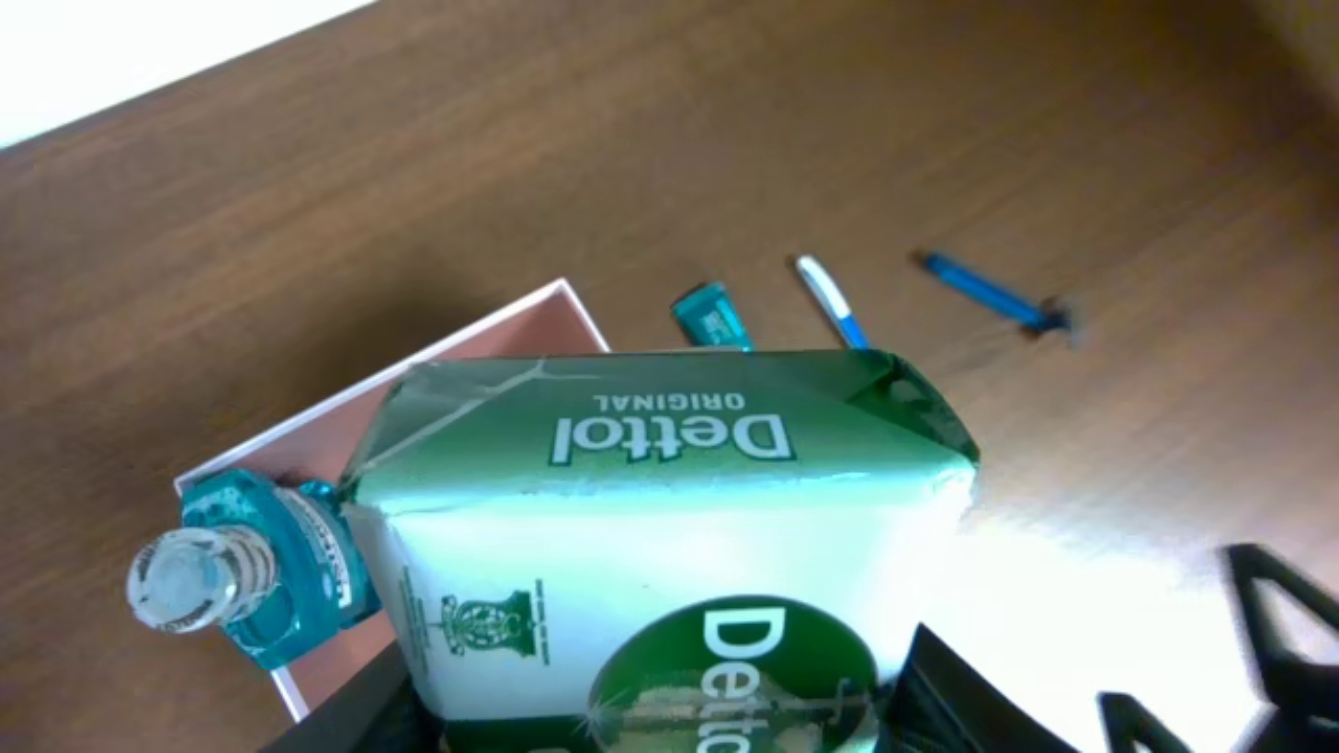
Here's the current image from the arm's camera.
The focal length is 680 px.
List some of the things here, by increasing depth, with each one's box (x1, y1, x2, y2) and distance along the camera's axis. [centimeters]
teal mouthwash bottle: [128, 471, 381, 669]; 22.6 cm
pink box: [174, 278, 609, 722]; 34.4 cm
blue and white toothbrush: [795, 255, 870, 349]; 44.8 cm
blue razor: [916, 253, 1075, 345]; 47.9 cm

